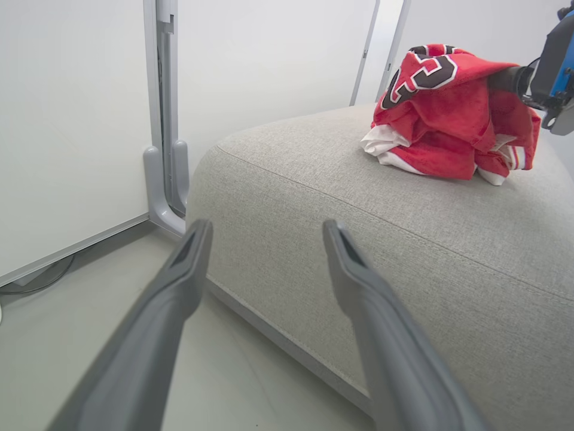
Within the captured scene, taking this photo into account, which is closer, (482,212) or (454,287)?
(454,287)

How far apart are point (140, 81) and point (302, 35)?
0.571m

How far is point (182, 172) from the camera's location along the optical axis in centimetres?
73.8

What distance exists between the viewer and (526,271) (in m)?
0.261

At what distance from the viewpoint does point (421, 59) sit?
0.306 metres

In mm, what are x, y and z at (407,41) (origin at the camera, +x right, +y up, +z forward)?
(505, 728, 1196)

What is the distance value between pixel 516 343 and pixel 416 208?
14.7 cm

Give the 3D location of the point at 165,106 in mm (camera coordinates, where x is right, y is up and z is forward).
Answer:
(-269, 243, 629)

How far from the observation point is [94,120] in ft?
1.667

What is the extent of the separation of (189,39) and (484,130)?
582mm

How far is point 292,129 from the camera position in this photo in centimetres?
46.8

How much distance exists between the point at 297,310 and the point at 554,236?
0.292m

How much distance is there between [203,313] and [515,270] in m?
0.502

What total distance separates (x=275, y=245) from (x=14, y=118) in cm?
43.9

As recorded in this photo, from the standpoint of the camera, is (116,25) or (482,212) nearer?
(482,212)

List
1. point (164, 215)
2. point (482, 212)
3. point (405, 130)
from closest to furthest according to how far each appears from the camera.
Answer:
point (482, 212) → point (405, 130) → point (164, 215)

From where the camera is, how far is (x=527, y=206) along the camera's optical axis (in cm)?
32.9

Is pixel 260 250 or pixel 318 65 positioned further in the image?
pixel 318 65

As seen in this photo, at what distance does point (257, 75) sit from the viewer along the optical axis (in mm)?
816

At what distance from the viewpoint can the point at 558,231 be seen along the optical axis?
30.0cm

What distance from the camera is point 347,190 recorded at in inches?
13.31

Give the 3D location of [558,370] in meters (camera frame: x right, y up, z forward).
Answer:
(0.229, -0.131, 0.243)

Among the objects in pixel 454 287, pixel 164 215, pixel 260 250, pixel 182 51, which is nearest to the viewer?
pixel 454 287
